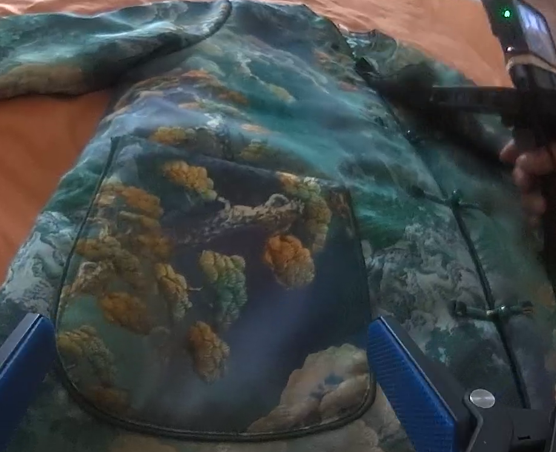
(1) Camera distance of point 489,319 (centimeters)?
Solution: ~17.9 cm
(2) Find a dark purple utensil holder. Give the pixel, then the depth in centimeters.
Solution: I'd need a view that shows the dark purple utensil holder, and this one doesn't.
(3) Locate the jacket with one point.
Solution: 241,198
